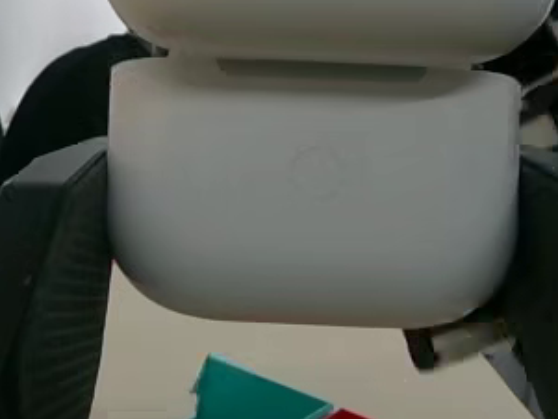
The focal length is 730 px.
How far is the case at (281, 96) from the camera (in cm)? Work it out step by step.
True size ~ 5.0 cm
Edge pixels: (109, 89), (519, 107)
Size in the image = sqrt((519 - 109)**2 + (107 - 89)**2) = 410 px
Distance from the camera = focal length * true size / size in the image = 730 * 5.0 / 410 = 8.9 cm
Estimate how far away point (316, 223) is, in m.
0.086
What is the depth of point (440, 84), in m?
0.087
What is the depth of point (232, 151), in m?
0.086
